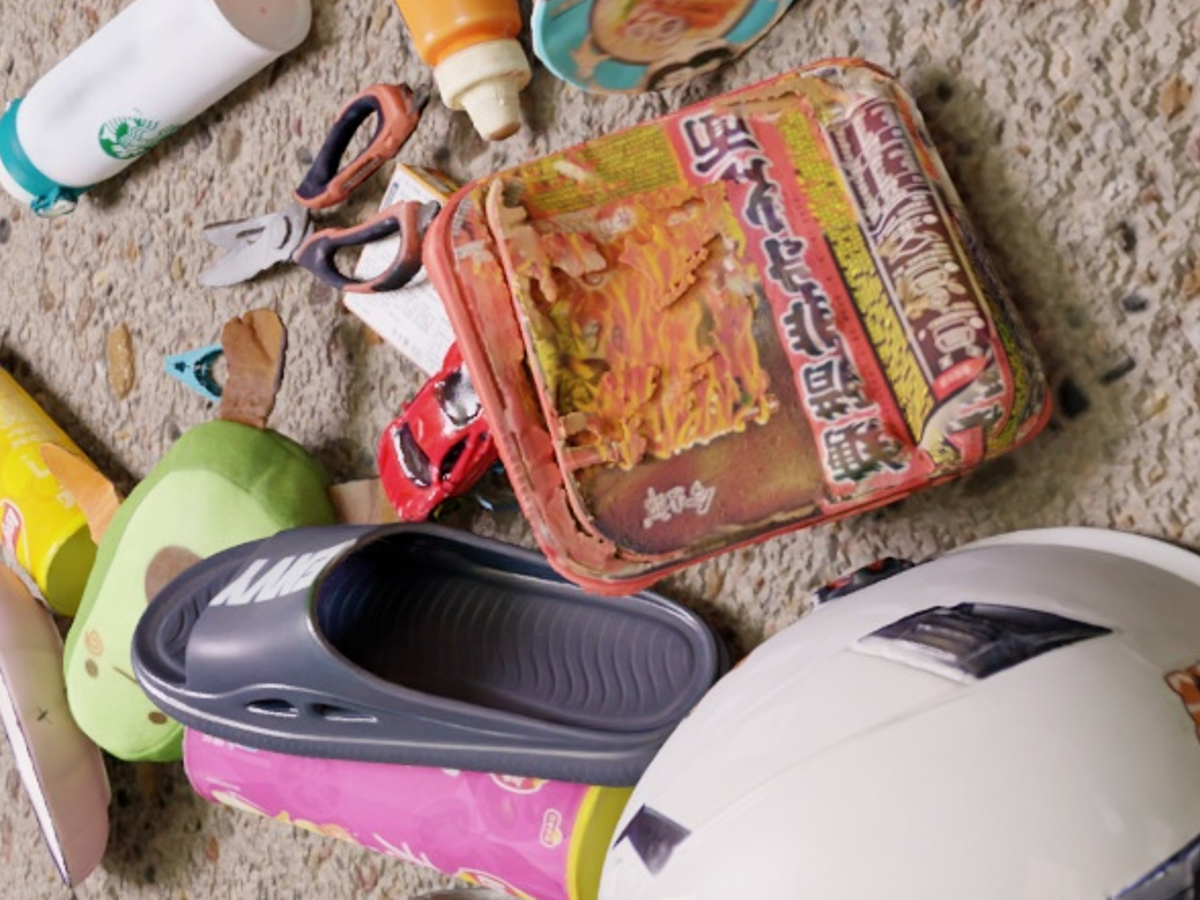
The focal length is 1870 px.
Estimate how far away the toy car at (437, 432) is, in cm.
81.5
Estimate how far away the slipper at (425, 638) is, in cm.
77.0
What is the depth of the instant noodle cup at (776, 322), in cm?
67.7
